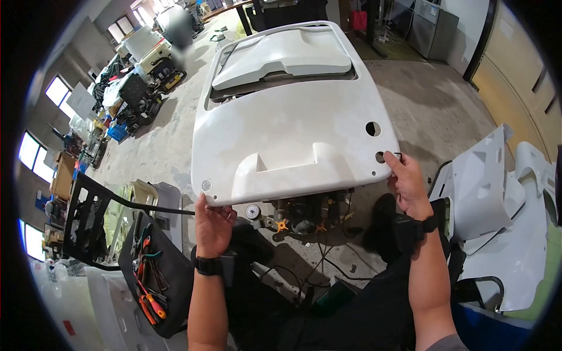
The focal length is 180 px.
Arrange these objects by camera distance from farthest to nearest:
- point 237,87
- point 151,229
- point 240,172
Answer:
point 151,229
point 237,87
point 240,172

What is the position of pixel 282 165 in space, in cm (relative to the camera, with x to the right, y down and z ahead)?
(-2.0, -3.5, 31.5)

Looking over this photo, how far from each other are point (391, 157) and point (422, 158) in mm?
829

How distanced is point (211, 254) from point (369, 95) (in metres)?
0.434

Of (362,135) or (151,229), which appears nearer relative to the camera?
(362,135)

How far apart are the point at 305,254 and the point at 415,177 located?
67.3 cm

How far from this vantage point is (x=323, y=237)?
79.1 centimetres

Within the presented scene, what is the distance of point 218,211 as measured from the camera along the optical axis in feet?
1.196

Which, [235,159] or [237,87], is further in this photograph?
[237,87]

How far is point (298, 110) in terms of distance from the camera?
31.7cm

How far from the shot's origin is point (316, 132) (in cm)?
31.1

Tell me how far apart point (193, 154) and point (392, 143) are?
400 millimetres

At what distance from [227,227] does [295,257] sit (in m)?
0.544

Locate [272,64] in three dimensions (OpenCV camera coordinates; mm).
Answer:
(-50, -280, 351)

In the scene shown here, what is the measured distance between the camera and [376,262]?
0.735 m

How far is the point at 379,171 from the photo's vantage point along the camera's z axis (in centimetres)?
29.0

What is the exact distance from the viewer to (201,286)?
0.903ft

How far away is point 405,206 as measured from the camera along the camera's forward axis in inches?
11.23

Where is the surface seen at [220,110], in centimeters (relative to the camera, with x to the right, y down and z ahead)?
(-15.5, -15.8, 33.7)

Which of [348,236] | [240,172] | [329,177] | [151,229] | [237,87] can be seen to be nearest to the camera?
[329,177]

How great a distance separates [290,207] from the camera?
2.507 ft

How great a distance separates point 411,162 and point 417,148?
0.822m

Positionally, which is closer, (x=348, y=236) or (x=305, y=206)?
(x=305, y=206)
